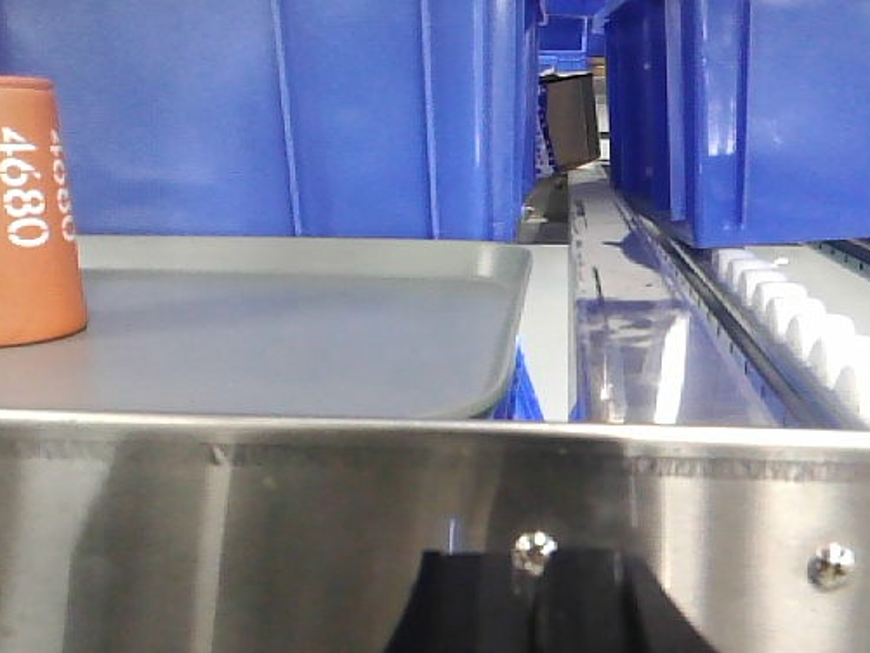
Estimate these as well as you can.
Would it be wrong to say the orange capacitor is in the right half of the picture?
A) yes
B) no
A) yes
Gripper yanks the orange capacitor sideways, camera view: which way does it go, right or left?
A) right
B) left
A) right
